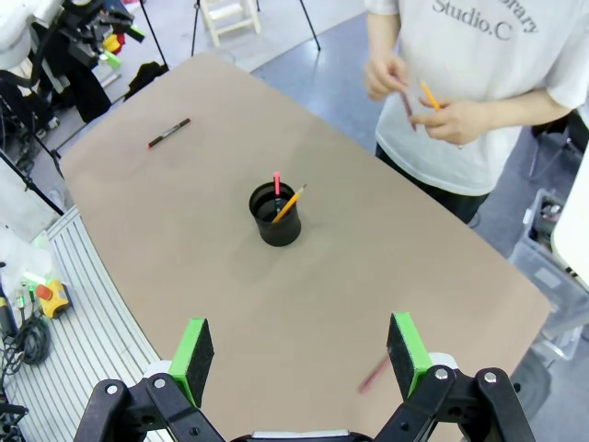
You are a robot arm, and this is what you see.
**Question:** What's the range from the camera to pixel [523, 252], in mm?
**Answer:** 1348 millimetres

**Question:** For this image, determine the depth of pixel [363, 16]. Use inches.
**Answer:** 104.7 inches

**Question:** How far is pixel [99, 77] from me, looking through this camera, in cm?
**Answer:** 257.5 centimetres

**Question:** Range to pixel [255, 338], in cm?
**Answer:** 56.2 centimetres

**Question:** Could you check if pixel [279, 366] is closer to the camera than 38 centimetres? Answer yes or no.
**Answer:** no

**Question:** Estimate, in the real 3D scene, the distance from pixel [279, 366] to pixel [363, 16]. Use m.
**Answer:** 3.159 metres

